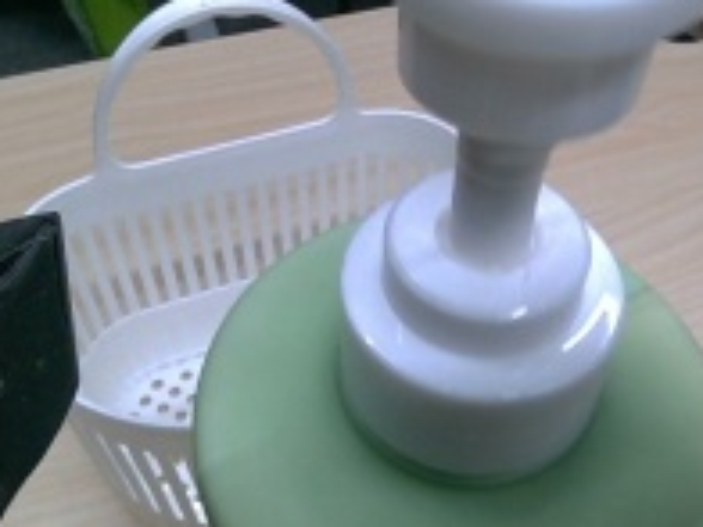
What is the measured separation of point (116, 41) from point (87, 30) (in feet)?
0.19

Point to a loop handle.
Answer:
[224, 41]

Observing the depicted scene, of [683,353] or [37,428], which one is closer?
[37,428]

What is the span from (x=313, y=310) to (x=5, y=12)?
1.80 meters

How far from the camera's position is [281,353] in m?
0.12

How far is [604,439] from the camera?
0.362 ft

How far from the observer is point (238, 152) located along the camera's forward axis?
0.918ft

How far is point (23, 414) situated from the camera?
0.271 ft

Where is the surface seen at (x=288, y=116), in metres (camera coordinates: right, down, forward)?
(-0.036, -0.086, 0.449)

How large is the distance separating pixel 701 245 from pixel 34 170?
34.7cm

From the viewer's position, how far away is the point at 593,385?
0.318 feet

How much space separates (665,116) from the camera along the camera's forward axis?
0.44 meters

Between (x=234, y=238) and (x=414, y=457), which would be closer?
(x=414, y=457)

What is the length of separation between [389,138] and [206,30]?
4.385 feet

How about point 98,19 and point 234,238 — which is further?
point 98,19

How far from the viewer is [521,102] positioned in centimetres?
6.9

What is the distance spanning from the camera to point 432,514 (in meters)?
0.10

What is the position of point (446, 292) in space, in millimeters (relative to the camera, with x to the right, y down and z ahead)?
(11, 3, 89)
